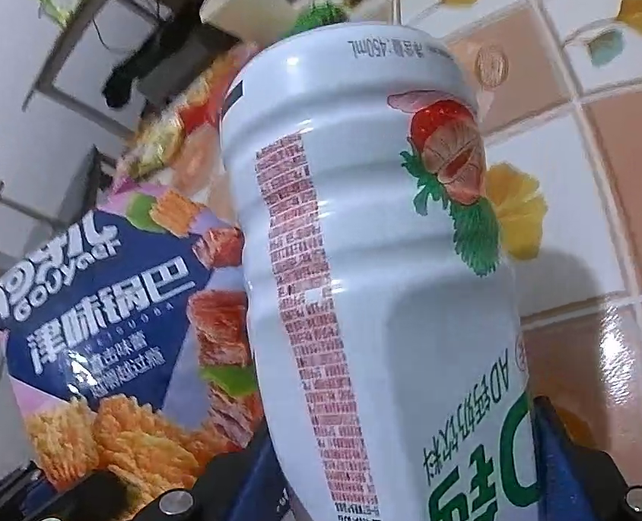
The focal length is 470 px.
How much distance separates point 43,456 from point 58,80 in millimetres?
1814

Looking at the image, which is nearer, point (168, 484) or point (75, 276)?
point (168, 484)

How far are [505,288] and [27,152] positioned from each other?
200.1 centimetres

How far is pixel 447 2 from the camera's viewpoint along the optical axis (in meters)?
0.288

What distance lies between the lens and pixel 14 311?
0.180 metres

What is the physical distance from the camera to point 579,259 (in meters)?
0.157

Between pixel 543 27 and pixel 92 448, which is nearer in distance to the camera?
pixel 92 448

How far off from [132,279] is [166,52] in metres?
1.306

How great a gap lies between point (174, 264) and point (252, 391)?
6.3cm

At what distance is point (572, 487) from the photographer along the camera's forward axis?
72 mm

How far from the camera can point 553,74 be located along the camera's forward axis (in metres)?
0.200

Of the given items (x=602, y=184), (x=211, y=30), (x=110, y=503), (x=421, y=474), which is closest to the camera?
(x=421, y=474)

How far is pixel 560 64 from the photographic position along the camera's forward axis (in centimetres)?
19.9

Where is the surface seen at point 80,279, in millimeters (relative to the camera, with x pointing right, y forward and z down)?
(-108, 189, 6)

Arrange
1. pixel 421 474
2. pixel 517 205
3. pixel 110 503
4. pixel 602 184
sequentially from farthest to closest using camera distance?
pixel 517 205
pixel 602 184
pixel 110 503
pixel 421 474

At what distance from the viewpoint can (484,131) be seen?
0.711ft

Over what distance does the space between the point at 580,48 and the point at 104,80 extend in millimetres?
1853

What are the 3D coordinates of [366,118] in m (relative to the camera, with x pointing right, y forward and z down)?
(0.008, 0.086, -0.027)

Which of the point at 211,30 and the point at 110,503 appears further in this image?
the point at 211,30

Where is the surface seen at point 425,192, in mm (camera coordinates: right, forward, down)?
(19, 85, -13)

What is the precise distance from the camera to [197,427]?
0.541 feet

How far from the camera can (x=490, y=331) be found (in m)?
0.084

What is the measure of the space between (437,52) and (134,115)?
1690mm
